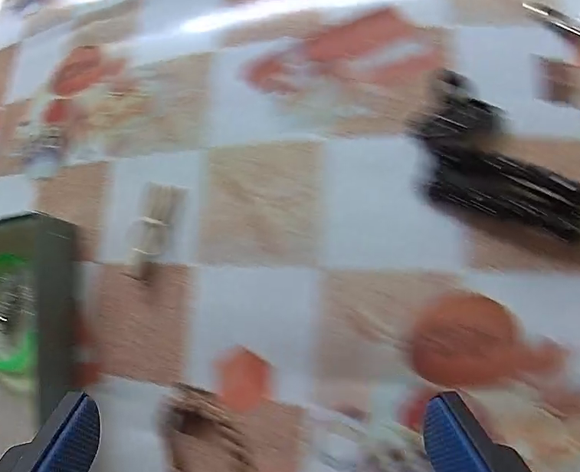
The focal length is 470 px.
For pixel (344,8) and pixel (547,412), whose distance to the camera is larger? Pixel (344,8)
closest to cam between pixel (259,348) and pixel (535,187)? Pixel (535,187)
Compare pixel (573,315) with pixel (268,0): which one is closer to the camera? Pixel (573,315)
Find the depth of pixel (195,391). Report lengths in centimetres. Around 22.7 cm
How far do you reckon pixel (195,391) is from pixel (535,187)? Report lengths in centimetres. Around 19.1 cm
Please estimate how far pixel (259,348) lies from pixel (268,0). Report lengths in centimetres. Around 20.1 cm
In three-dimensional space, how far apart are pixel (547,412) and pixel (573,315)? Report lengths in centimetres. Around 4.4 cm
